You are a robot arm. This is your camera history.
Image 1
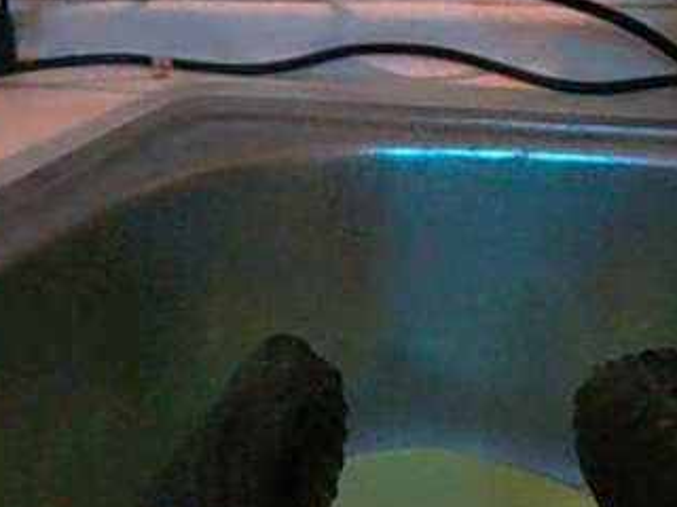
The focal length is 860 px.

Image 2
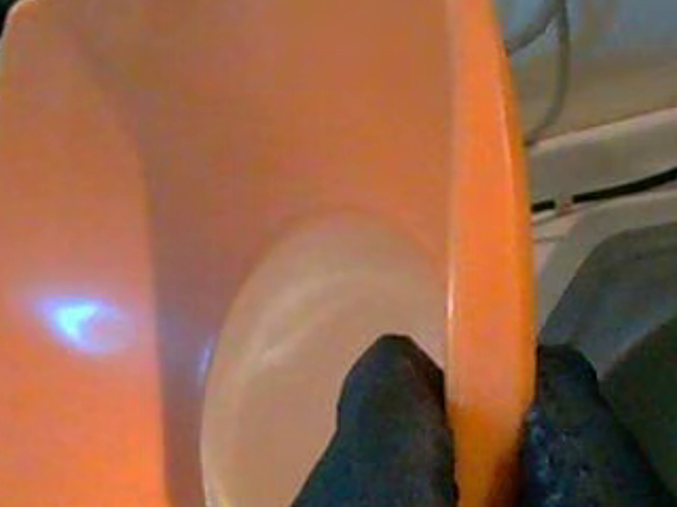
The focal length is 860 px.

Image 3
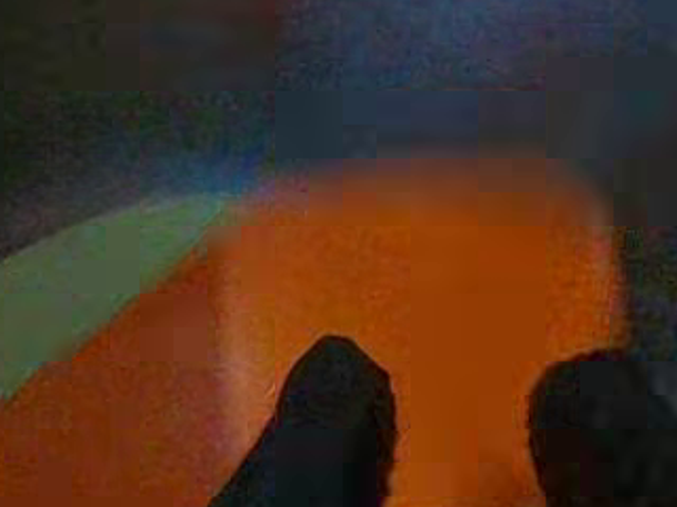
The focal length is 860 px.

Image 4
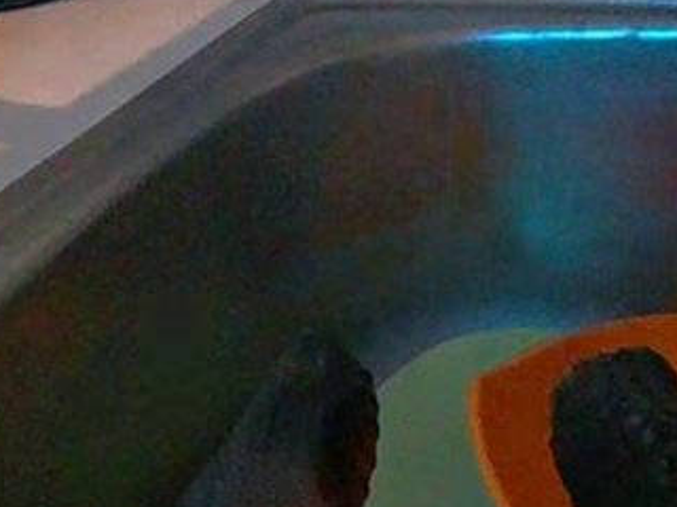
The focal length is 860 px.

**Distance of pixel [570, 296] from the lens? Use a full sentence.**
The z-distance from the camera to pixel [570, 296] is 0.391 m.

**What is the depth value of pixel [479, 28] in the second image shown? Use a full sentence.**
Pixel [479, 28] in the second image shown sits 0.096 m from the camera.

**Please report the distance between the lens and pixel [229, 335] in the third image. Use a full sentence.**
Measured from the camera, pixel [229, 335] in the third image is 0.227 m away.

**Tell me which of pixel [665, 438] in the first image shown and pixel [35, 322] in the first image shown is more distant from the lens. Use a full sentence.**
Comparing pixel [665, 438] in the first image shown with pixel [35, 322] in the first image shown, the object at greater depth is pixel [35, 322] in the first image shown.

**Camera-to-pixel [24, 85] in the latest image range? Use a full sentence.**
Pixel [24, 85] in the latest image sits 0.371 m from the camera.

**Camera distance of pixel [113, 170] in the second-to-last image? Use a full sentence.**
Looking through the camera, pixel [113, 170] in the second-to-last image is about 0.310 m away.

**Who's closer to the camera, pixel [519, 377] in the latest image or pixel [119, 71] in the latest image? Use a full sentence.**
Measured from the camera, the closer of pixel [519, 377] in the latest image and pixel [119, 71] in the latest image is pixel [519, 377] in the latest image.

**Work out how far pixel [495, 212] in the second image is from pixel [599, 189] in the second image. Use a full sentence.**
Taking depth into account, pixel [495, 212] in the second image and pixel [599, 189] in the second image are 0.388 m apart.

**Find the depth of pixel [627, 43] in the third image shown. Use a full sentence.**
By my estimate, pixel [627, 43] in the third image shown is 0.258 m from the camera.

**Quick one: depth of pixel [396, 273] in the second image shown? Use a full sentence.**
From the lens, pixel [396, 273] in the second image shown is about 0.173 m away.

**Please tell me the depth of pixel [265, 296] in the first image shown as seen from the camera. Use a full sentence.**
The distance between the lens and pixel [265, 296] in the first image shown is 0.355 m.

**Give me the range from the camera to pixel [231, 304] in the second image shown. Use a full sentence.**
In camera coordinates, pixel [231, 304] in the second image shown has a depth of 0.228 m.

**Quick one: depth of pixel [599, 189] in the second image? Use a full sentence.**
Pixel [599, 189] in the second image sits 0.451 m from the camera.

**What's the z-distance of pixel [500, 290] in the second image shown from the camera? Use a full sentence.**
By my estimate, pixel [500, 290] in the second image shown is 0.082 m from the camera.

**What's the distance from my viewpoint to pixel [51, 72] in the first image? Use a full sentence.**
Pixel [51, 72] in the first image is at a depth of 0.477 m.

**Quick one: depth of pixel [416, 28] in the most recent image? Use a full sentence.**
Pixel [416, 28] in the most recent image lies at roughly 0.363 m from the camera.

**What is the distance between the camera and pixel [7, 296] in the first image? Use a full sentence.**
The camera is separated from pixel [7, 296] in the first image by 0.273 m.

